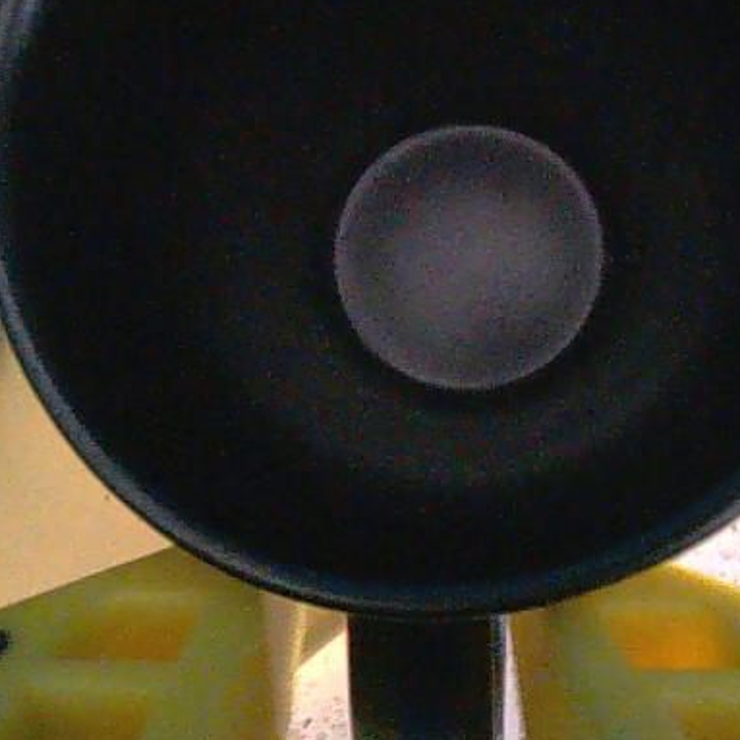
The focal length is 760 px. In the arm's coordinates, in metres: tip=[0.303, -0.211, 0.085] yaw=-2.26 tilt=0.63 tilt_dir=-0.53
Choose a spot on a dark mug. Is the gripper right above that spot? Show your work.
Dark mug: pixel (456, 184)
Going straight down, the gripper lands at: (404, 561)
Gap right in the picture ≈ 0.005 m
Gap up in the picture ≈ 0.058 m
Picture right, in the arm's axes = (cos(yaw), sin(yaw)) = (cos(-2.26), sin(-2.26)) = (-0.636, -0.772)
Picture up, in the arm's axes = (-sin(yaw), cos(yaw)) = (0.772, -0.636)
Move = gap right × picture right + gap up × picture up = 0.005 × (-0.636, -0.772) + 0.058 × (0.772, -0.636) = (0.042, -0.041) m
New position = tip + move = (0.303, -0.211) + (0.042, -0.041) = (0.345, -0.252) m
Distance to move = √(0.042² + (-0.041)²) = 0.059 m
Lined up (within 0.02 m)? 0.059 ≥ 0.02, so no
